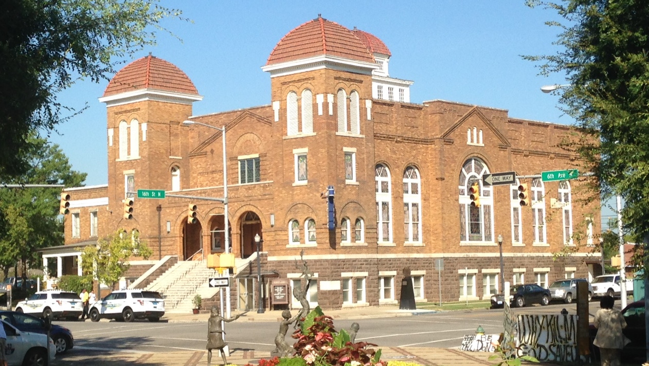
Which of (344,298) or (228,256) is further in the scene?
(344,298)

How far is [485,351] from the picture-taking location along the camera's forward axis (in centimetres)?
2530

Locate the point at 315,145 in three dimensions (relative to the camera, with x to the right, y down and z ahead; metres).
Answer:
(-0.49, -2.05, 50.00)

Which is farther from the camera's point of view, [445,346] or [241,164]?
[241,164]

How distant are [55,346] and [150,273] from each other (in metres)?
27.9

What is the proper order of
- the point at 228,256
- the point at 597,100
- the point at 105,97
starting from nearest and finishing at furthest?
the point at 597,100 → the point at 228,256 → the point at 105,97

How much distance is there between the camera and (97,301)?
4838 cm

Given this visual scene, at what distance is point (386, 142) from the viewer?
176 ft

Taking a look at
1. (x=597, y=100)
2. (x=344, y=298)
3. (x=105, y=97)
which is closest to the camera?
(x=597, y=100)

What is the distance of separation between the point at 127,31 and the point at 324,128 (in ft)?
103

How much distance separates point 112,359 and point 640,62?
17.2m

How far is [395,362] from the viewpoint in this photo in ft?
44.3

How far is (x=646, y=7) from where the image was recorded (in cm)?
1534

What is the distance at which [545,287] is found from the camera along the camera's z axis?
63.0 m

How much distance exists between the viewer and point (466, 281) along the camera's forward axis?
57281 millimetres

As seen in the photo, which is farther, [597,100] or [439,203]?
[439,203]

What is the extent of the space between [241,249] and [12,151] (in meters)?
40.1

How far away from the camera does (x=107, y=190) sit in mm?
61906

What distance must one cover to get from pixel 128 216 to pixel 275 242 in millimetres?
12223

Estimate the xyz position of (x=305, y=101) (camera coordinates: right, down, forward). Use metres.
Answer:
(-1.05, -4.56, 50.81)

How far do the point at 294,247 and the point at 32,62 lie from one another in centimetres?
3572

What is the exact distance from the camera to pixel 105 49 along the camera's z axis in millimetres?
18141

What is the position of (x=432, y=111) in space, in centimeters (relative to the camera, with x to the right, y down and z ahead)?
(663, -441, 5594)
